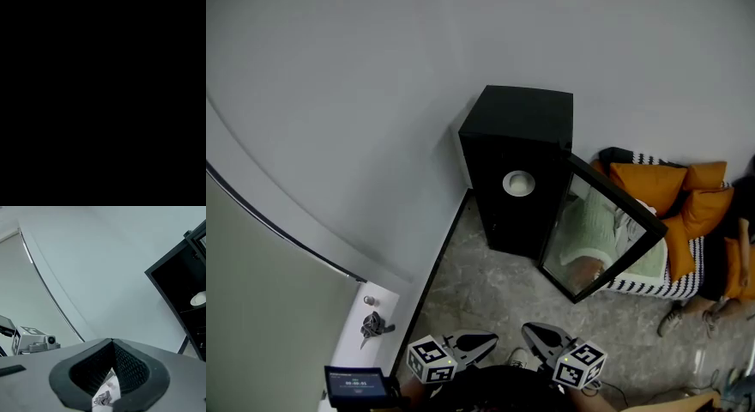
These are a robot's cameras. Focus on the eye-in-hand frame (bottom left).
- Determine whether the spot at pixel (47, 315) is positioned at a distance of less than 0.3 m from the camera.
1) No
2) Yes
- 1) No
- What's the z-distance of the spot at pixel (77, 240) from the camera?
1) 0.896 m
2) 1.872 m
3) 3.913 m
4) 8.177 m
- 1) 0.896 m
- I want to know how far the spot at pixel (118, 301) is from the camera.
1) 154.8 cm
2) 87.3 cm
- 2) 87.3 cm
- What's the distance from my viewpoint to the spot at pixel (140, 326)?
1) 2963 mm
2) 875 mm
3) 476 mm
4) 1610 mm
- 2) 875 mm
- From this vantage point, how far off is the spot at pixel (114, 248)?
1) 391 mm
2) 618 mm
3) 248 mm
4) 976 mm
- 4) 976 mm
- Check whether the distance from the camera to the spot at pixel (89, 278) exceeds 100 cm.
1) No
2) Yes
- 1) No
